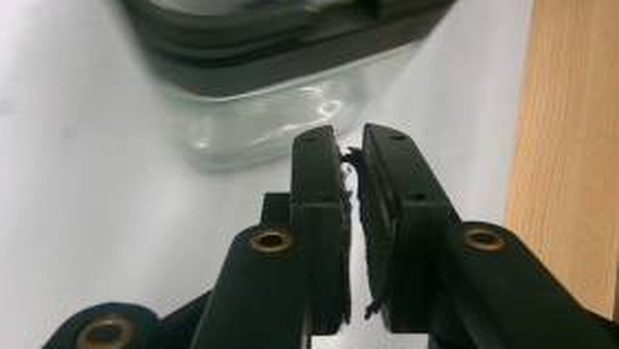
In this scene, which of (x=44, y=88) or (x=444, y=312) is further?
(x=44, y=88)

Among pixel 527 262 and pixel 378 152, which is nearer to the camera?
pixel 527 262

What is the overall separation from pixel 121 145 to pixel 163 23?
8.7 centimetres

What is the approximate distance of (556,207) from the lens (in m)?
0.18

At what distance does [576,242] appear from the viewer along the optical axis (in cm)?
18.3

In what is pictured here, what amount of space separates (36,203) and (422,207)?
12.6cm

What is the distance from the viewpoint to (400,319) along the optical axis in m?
0.09

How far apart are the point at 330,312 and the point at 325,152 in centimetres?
3.3

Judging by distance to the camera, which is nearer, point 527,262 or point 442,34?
point 527,262

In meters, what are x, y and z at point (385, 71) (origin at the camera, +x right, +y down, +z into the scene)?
(0.029, -0.039, 0.181)

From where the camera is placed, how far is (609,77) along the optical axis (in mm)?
206

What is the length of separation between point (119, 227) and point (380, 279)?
0.10 m

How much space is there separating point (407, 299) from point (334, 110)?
0.10 metres

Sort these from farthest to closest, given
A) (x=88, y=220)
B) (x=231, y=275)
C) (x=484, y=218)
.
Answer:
(x=484, y=218), (x=88, y=220), (x=231, y=275)

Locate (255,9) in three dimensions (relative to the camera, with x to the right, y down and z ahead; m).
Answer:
(-0.010, -0.029, 0.085)

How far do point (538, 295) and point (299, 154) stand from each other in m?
0.05

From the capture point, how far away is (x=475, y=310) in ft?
0.21

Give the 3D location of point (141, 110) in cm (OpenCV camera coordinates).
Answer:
(-5.7, -2.2, 16.2)

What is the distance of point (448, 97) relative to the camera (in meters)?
0.18

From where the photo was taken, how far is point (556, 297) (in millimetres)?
62

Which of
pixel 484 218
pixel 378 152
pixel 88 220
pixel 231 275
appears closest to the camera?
pixel 231 275

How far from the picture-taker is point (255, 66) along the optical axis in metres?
0.09

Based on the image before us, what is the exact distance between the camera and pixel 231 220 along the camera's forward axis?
159mm
